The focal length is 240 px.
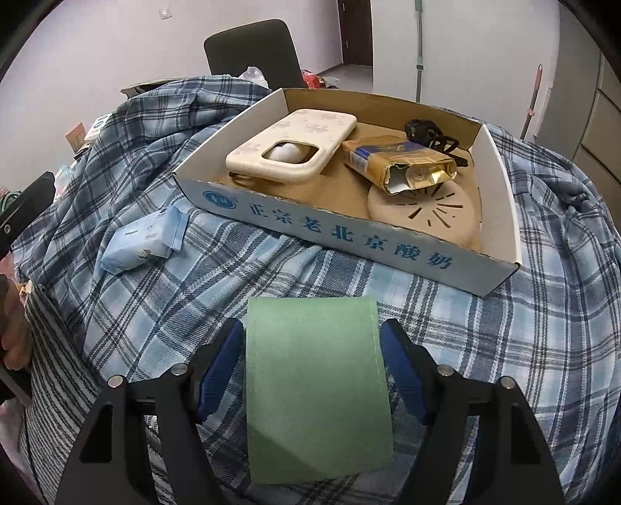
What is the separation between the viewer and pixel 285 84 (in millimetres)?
833

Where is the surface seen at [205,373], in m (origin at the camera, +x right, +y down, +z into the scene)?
(-0.037, 0.040, 0.071)

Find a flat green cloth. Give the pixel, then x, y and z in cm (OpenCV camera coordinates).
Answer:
[314,389], at (0.3, 5.9, 9.7)

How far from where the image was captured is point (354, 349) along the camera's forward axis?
0.353 feet

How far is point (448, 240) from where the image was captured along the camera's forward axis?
0.411ft

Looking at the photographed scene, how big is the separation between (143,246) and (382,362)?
0.167 metres

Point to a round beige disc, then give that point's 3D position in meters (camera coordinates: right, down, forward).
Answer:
[427,214], at (0.077, -0.029, 0.140)

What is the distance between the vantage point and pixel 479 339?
10.9cm

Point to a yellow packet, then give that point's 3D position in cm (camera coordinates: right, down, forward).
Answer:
(396,159), at (5.3, -6.0, 12.9)

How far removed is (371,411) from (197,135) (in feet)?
1.081

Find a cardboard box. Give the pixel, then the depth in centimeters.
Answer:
(349, 241), 13.4 centimeters

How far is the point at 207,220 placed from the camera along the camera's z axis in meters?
0.171

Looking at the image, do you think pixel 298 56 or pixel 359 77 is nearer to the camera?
pixel 298 56

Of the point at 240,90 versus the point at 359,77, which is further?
the point at 359,77

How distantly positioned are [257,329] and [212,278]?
0.057 meters

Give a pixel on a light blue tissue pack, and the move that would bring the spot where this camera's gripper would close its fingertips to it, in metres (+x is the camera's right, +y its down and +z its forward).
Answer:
[144,245], offset (-0.117, -0.046, 0.010)

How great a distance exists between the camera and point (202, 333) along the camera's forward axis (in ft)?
0.415

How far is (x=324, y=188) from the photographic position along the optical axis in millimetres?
183

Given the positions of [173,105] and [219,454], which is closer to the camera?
[219,454]

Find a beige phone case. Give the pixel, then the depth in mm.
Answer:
[291, 144], 174 mm

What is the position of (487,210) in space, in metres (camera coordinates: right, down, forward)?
(0.138, -0.038, 0.144)

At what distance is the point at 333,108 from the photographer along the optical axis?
0.777ft

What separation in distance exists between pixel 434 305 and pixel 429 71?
1.257 meters
